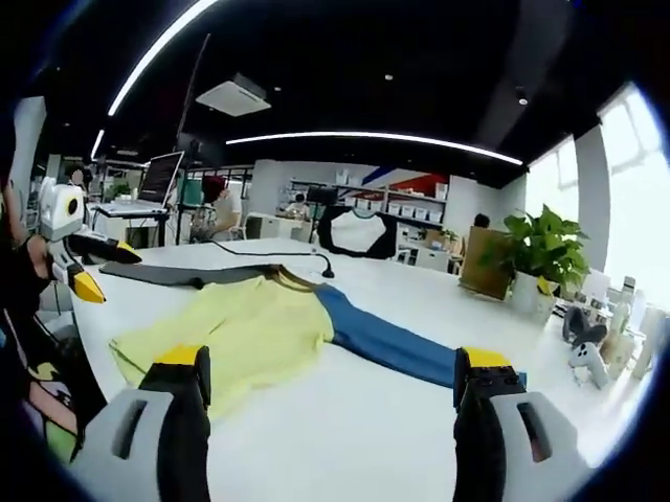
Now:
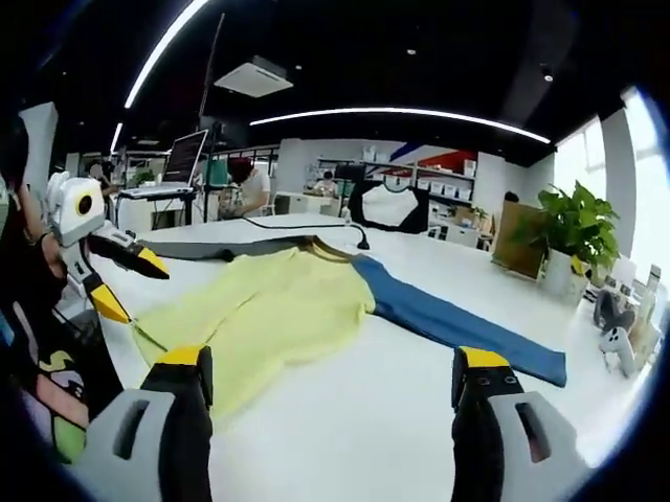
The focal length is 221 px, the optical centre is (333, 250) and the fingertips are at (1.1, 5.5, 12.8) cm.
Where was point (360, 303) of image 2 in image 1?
[319, 333]
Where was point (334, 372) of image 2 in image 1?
[294, 395]
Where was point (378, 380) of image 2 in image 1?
[334, 403]
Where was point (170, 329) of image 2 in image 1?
[146, 352]
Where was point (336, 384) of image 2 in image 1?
[296, 405]
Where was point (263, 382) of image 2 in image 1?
[231, 402]
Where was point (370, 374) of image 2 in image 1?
[326, 398]
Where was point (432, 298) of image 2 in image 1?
[391, 326]
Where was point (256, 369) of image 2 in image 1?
[224, 391]
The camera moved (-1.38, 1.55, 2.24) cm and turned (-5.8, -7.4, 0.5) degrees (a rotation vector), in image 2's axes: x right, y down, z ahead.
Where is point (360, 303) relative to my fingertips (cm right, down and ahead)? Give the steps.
Match in image 1: (319, 333)
Lens distortion: small
Without the rotation = (319, 333) rotated by (5.8, 7.4, -0.5) degrees = (348, 308)
Parallax in x = 348 - 360 = -12 px
Pixels from centre = 348 - 333 = 15 px
Depth = (focal length · move right - pixels from centre · move ahead) / parallax = (221 · (-1.38) - 15 · 2.24) / (-12) = (-304.98 - 33.6) / (-12) = -338.58 / (-12) = 28.2 cm
Right of the camera ≈ 3.6 cm
Down from the camera ≈ 7.1 cm
Offset = (right, down, depth) - fingertips = (3.6, 7.1, 28.2) - (1.1, 5.5, 12.8) = (2.5, 1.6, 15.4) cm
Between the fingers? no
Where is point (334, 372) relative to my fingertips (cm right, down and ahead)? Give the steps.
Match in image 1: (294, 395)
Lens distortion: too large to triangulate
Depth ≈ 17.2 cm
Right of the camera ≈ 0.1 cm
Down from the camera ≈ 10.8 cm
Offset = (right, down, depth) - fingertips = (0.1, 10.8, 17.2) - (1.1, 5.5, 12.8) = (-1.0, 5.3, 4.4) cm
Between the fingers? no
